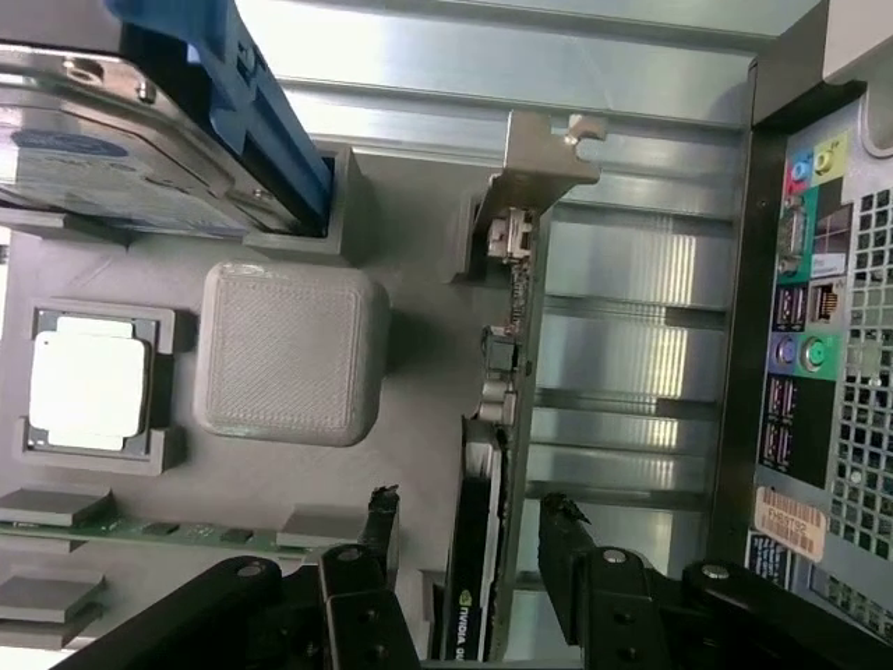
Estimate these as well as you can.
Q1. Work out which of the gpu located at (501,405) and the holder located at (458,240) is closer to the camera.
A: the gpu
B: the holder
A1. A: the gpu

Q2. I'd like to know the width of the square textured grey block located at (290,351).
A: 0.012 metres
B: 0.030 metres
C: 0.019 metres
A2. B: 0.030 metres

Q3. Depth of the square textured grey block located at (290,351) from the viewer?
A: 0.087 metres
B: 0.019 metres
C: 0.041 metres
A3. A: 0.087 metres

